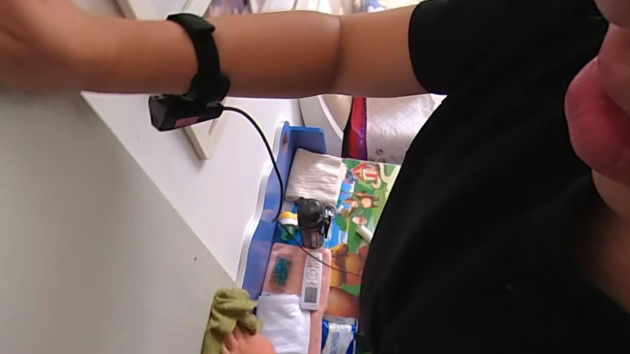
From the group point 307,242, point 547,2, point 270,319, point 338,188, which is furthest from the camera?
point 338,188

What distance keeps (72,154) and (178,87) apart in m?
0.107

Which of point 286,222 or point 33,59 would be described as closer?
point 33,59

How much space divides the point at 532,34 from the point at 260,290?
89.2 centimetres

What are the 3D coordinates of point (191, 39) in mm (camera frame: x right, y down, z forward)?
(-104, -116, 300)

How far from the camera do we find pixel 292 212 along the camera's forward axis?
3.606ft

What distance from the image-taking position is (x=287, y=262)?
1.032 meters

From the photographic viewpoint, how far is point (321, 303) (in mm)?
970

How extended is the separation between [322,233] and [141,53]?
823 millimetres

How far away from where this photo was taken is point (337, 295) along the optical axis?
1.000m

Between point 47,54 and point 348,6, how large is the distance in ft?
5.218

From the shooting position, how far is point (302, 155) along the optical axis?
47.39 inches

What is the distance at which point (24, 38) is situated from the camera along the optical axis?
200mm

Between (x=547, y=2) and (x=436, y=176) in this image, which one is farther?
(x=436, y=176)

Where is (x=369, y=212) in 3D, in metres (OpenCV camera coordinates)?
(0.173, 0.114, 1.130)

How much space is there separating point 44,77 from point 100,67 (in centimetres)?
3.7

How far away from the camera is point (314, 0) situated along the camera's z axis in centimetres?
129.6

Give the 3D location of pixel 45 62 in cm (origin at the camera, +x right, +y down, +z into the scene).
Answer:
(-16.3, -6.9, 21.6)

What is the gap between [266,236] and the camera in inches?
42.58

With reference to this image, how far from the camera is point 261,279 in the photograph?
1.015 meters

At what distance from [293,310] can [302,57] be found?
74.4 cm

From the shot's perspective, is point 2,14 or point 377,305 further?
point 377,305

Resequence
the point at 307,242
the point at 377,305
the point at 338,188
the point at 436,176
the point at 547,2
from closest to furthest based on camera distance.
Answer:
1. the point at 547,2
2. the point at 436,176
3. the point at 377,305
4. the point at 307,242
5. the point at 338,188
